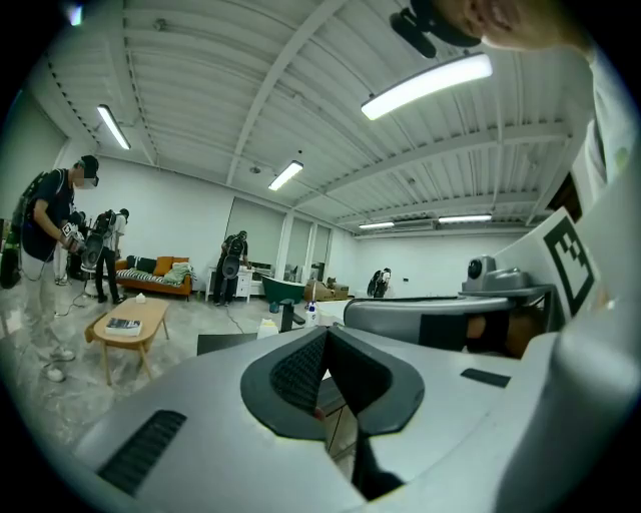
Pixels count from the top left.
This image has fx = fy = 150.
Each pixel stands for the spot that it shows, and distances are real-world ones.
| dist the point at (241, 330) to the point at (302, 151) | 2.97 meters. |
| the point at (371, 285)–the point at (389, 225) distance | 1.78 meters. |
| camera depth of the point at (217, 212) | 3.22 meters. |
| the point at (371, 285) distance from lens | 4.12 meters. |
